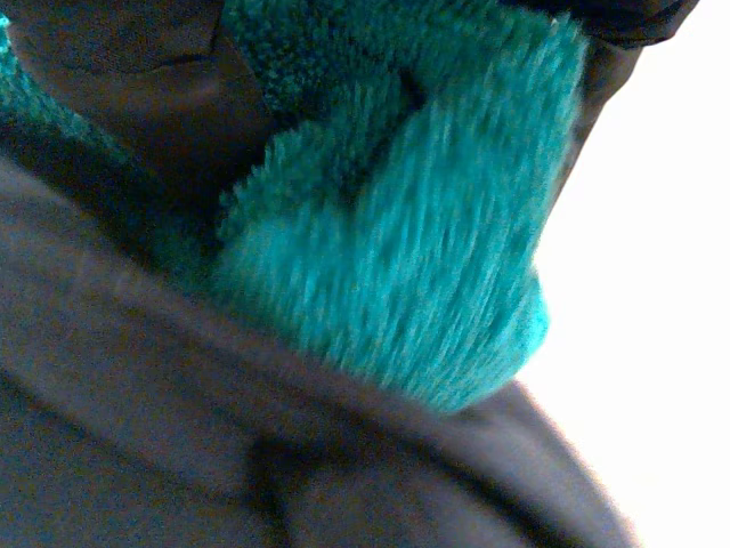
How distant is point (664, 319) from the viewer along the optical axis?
0.506m

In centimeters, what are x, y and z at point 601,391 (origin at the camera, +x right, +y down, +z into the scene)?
(28.1, 14.1, 52.1)

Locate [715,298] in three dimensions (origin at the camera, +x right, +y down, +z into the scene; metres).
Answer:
(0.397, 0.032, 0.497)

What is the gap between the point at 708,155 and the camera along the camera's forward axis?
1.607ft

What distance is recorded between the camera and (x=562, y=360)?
525 mm

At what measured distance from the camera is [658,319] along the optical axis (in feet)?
1.665

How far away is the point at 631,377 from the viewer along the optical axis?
515 millimetres

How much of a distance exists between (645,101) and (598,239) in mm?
160

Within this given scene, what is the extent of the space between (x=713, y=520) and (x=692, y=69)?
0.509 metres

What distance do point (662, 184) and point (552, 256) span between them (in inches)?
5.57

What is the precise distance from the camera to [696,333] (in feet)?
1.649

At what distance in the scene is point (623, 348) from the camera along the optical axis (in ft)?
1.690

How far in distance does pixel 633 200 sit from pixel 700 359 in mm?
195

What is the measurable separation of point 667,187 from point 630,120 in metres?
0.086

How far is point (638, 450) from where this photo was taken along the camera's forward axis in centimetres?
51.9

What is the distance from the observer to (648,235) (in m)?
0.504

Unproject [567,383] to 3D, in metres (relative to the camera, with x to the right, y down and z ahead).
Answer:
(0.243, 0.133, 0.526)

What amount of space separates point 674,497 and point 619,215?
1.093 ft
